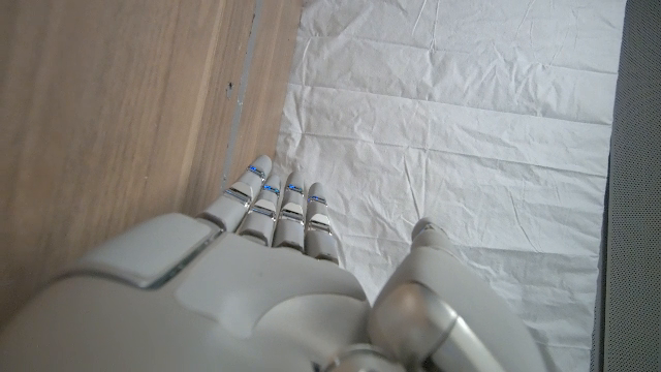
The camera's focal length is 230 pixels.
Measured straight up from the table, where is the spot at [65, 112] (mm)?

0 mm

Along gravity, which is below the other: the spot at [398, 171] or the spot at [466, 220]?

The spot at [398, 171]

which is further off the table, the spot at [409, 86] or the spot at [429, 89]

The spot at [429, 89]

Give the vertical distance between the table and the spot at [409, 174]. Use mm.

315 mm

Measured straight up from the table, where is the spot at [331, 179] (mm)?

138 mm

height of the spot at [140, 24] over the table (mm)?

0 mm

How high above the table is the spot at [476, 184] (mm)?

482 mm

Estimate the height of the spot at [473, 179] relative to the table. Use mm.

474 mm

